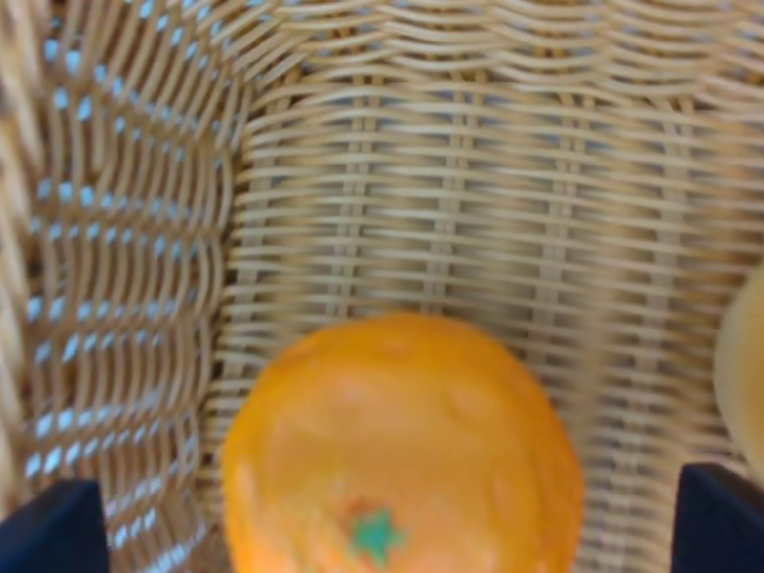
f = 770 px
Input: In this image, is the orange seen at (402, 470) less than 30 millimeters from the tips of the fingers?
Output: yes
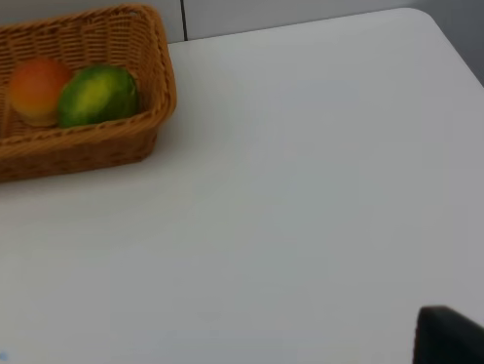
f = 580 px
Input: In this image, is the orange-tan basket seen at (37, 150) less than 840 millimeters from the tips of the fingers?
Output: yes
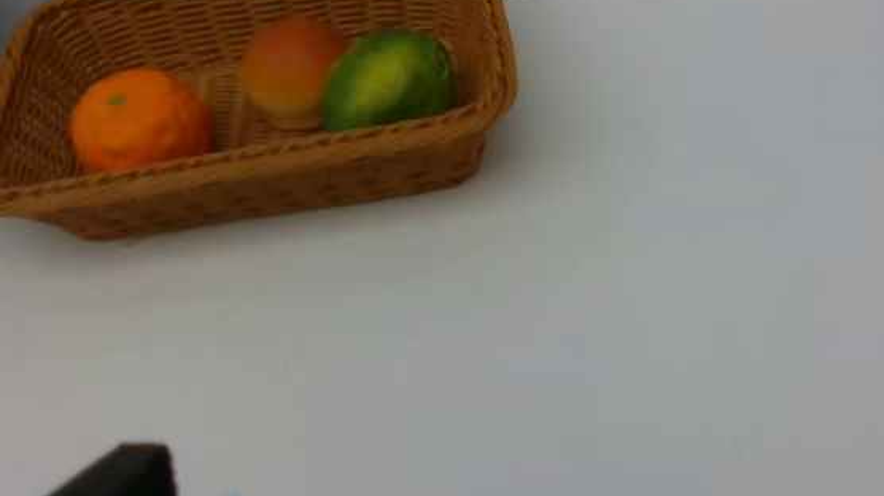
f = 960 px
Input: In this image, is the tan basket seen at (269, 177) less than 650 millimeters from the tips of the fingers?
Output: yes
